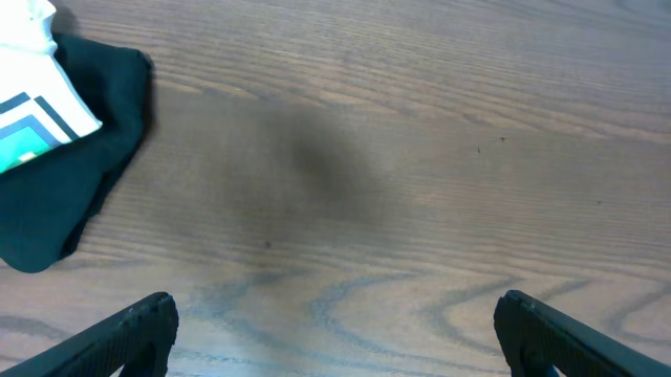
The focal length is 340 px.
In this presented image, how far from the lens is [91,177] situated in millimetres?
279

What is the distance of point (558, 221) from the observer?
0.377m

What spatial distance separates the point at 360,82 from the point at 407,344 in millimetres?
285

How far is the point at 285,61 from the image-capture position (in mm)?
395

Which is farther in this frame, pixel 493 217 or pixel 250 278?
pixel 493 217

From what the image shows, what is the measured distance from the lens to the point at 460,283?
33.5 centimetres

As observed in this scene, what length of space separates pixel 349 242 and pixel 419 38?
0.286 m

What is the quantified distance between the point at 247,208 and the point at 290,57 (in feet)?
0.623

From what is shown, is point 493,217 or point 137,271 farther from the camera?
point 493,217

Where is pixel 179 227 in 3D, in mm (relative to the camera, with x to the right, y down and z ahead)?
(-146, 36, 312)

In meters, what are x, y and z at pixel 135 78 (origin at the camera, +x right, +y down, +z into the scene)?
(-0.197, -0.108, 0.328)

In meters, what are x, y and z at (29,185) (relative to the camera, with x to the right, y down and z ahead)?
(-0.242, -0.002, 0.264)

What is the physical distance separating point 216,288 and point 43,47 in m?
0.255

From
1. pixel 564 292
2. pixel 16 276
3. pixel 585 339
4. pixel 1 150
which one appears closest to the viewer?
pixel 585 339

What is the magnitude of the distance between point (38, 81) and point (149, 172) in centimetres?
11.2

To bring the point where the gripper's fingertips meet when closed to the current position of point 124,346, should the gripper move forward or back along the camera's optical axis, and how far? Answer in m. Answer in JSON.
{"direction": "back", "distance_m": 0.023}

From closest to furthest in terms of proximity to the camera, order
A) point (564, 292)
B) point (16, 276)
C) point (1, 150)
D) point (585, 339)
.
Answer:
1. point (585, 339)
2. point (1, 150)
3. point (16, 276)
4. point (564, 292)

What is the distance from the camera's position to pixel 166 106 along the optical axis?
352 mm

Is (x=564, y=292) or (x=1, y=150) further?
(x=564, y=292)

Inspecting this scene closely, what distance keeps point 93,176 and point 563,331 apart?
329mm

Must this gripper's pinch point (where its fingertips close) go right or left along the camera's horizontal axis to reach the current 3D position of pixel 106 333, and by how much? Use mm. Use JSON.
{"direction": "left", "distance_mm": 46}

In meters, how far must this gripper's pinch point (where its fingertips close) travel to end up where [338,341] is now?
0.228

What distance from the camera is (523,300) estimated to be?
0.084 meters

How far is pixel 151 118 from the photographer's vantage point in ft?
1.131

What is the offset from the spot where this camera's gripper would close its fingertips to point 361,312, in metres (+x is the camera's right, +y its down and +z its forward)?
(0.022, 0.080, 0.216)

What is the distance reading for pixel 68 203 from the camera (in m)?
0.271

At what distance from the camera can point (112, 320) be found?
0.073 metres
